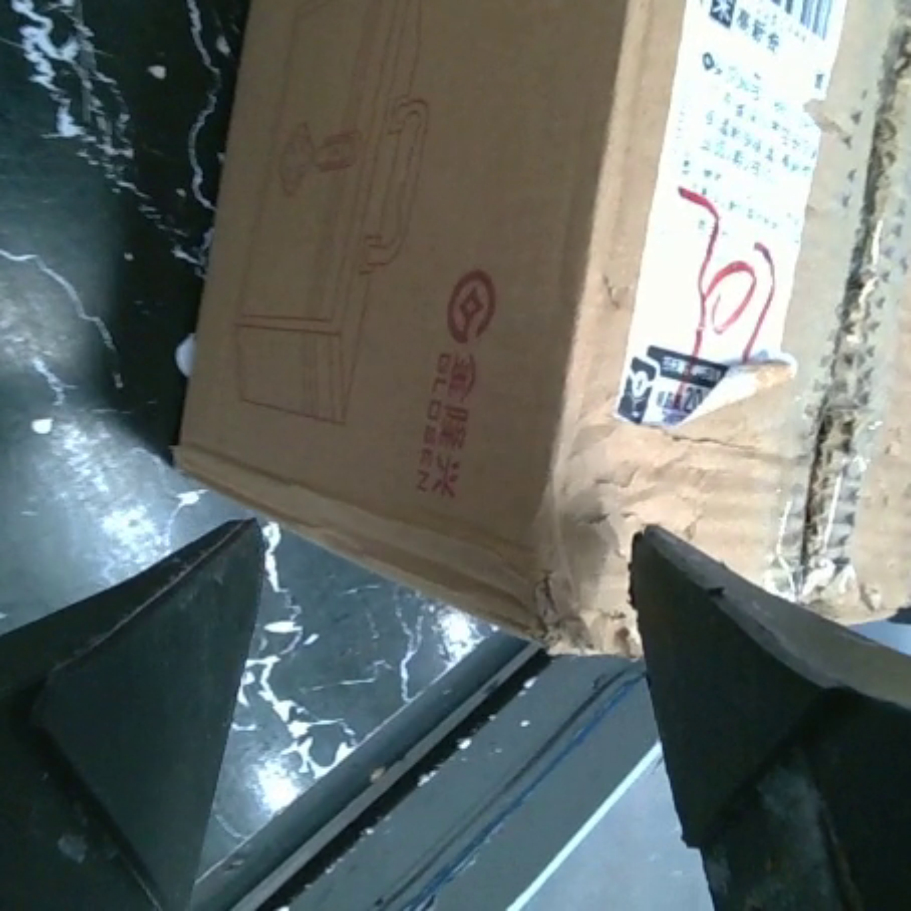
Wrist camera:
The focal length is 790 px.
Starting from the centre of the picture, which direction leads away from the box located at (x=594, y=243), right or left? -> left
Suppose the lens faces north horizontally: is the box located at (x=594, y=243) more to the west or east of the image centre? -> east
